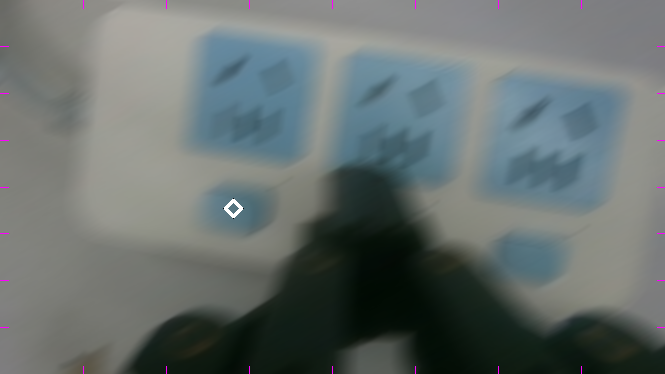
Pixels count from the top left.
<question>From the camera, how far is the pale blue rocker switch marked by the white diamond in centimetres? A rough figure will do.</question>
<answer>11</answer>
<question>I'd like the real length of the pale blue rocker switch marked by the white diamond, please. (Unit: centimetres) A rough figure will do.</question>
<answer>2</answer>
